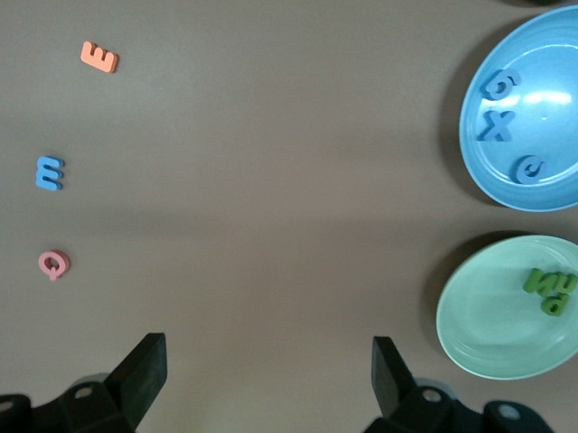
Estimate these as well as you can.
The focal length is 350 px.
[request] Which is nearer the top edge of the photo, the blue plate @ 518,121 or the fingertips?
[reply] the blue plate @ 518,121
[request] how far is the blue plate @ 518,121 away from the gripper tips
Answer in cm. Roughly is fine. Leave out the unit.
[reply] 37
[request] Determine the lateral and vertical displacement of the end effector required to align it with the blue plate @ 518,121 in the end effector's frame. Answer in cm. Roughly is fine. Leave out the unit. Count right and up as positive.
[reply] 25, 15
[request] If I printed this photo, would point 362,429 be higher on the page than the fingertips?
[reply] no
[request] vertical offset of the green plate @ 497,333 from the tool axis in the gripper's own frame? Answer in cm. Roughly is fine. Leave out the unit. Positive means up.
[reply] -11
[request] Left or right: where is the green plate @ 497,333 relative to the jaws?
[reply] right
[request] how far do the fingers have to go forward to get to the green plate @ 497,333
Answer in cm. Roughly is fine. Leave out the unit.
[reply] 28
